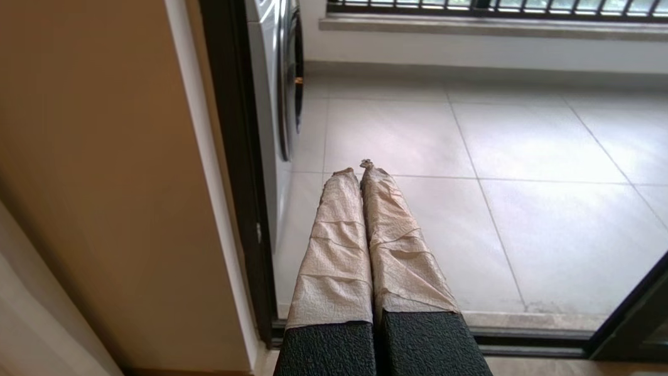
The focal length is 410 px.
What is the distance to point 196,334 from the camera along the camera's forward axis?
766 millimetres

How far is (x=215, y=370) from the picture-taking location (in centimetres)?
86.8

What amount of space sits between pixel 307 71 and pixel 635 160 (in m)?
1.471

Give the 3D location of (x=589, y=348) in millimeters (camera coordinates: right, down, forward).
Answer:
(615, 387, 993)

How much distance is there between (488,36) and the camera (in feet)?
6.428

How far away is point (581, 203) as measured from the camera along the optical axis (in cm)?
142.0

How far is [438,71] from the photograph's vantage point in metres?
2.077

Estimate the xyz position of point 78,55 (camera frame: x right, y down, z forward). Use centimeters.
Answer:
(-25.6, -13.2, 40.6)

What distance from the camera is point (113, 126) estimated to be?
459 mm

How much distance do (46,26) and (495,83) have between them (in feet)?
6.587

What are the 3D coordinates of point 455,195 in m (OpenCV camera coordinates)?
(0.416, 0.026, 1.436)

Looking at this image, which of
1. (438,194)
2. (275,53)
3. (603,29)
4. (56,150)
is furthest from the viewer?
(603,29)

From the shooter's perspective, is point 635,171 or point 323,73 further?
point 323,73

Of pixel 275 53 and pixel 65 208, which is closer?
pixel 65 208

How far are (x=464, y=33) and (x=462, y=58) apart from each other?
0.123 metres

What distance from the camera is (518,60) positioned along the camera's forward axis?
2.014 metres

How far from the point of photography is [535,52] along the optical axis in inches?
78.14

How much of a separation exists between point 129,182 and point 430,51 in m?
1.795

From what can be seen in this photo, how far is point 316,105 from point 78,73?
4.908 feet

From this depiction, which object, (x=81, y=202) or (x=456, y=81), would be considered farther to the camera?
(x=456, y=81)

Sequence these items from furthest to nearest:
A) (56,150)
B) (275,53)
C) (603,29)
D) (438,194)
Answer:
(603,29)
(438,194)
(275,53)
(56,150)

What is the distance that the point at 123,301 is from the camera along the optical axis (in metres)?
0.692

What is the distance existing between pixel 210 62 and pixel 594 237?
1289 mm
